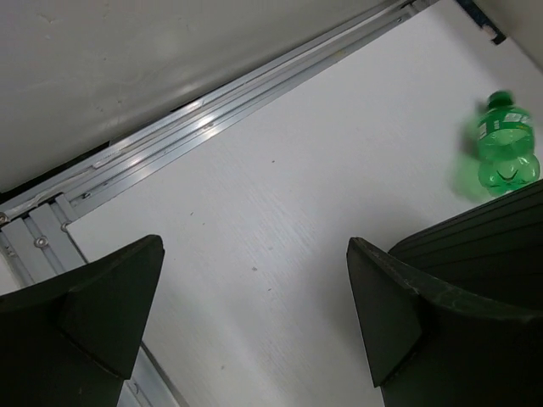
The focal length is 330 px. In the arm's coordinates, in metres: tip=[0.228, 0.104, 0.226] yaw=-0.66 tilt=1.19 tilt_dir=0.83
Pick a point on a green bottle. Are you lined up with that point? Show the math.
Green bottle: pixel (506, 144)
Going straight down, the gripper lands at: (218, 280)
Offset right in the picture ≈ 0.342 m
Offset up in the picture ≈ 0.168 m
Picture right, in the arm's axes = (cos(yaw), sin(yaw)) = (cos(-0.66), sin(-0.66)) = (0.790, -0.613)
Picture up, in the arm's axes = (-sin(yaw), cos(yaw)) = (0.613, 0.790)
Move = offset right · picture right + offset up · picture up = 0.342 · (0.790, -0.613) + 0.168 · (0.613, 0.790) = (0.373, -0.077) m
Goal = tip + move = (0.228, 0.104) + (0.373, -0.077) = (0.601, 0.027) m
Distance to move = √(0.373² + (-0.077)²) = 0.381 m
Lined up (within 0.02 m)? 0.381 ≥ 0.02, so no
